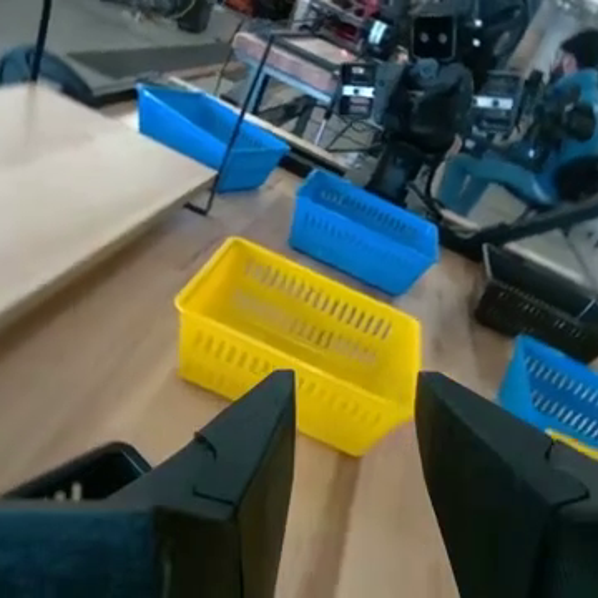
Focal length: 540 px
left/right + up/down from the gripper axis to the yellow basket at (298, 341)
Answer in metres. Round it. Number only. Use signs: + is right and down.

(-0.03, 0.11)

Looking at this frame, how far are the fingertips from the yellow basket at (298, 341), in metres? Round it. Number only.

0.30

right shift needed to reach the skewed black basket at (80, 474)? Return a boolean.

false

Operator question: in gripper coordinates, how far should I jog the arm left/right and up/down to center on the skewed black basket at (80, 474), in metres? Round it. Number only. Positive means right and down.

(-0.10, 0.07)

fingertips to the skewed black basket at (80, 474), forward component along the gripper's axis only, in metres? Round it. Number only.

0.07

